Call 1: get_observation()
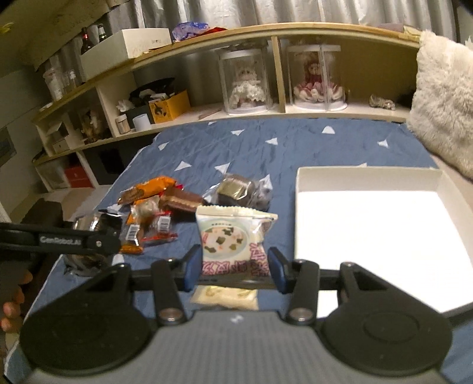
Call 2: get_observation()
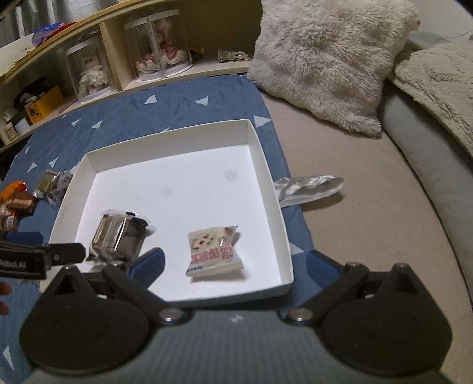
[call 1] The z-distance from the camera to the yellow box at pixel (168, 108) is 77 cm.
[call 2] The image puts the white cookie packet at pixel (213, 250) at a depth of 24 cm.
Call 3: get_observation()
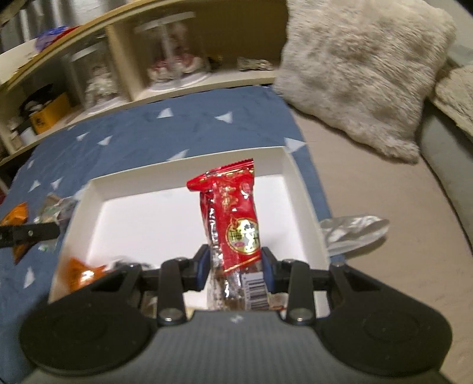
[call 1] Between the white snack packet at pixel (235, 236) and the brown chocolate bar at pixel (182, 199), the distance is 26 cm.
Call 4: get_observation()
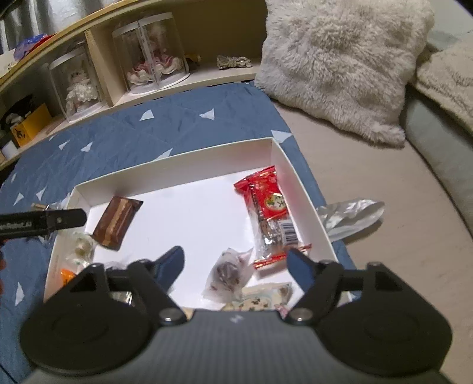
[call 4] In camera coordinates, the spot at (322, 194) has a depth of 30 cm.
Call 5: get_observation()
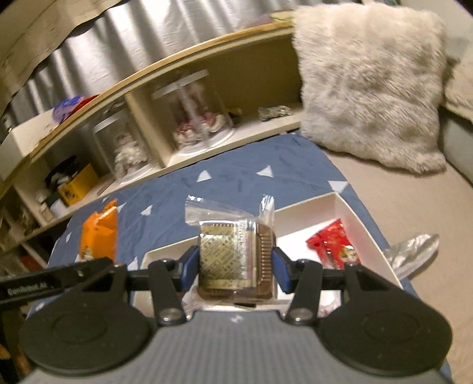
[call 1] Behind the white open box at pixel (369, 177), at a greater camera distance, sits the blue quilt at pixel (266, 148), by 16 cm.
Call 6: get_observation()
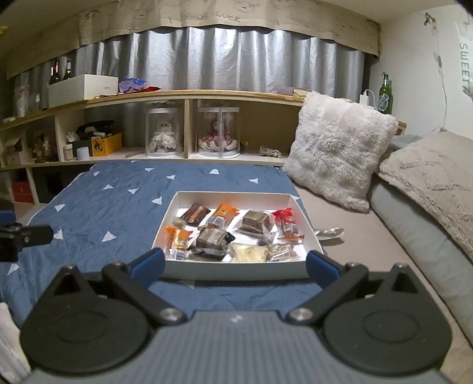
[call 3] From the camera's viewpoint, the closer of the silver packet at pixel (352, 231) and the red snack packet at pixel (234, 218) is the red snack packet.
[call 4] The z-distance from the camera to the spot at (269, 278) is 22 cm.
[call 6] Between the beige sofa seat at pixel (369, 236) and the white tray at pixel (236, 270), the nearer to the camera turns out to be the white tray.
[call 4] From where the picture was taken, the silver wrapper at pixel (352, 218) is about 25 cm away.
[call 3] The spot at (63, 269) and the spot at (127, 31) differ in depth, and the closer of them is the spot at (63, 269).
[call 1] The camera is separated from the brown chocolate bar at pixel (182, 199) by 38 cm.
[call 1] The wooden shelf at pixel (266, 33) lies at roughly 48 cm from the camera.
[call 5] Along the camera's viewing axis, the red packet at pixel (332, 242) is 26 cm out.
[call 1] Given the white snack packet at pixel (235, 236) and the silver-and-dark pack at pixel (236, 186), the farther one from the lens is the silver-and-dark pack.
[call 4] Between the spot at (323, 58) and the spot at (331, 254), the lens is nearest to the spot at (331, 254).
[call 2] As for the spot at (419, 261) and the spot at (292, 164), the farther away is the spot at (292, 164).
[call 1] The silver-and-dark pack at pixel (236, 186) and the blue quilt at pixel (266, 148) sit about 18 cm from each other.
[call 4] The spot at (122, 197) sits 31 cm from the camera.
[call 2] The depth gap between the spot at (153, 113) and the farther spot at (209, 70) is 11 cm.
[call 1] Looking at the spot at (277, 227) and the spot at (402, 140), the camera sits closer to the spot at (277, 227).
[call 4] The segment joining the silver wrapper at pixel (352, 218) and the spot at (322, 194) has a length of 6 cm.
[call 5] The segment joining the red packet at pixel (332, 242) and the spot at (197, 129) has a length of 48 cm.
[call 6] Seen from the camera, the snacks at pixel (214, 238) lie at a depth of 43 cm.
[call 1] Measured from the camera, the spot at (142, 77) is 89 cm away.
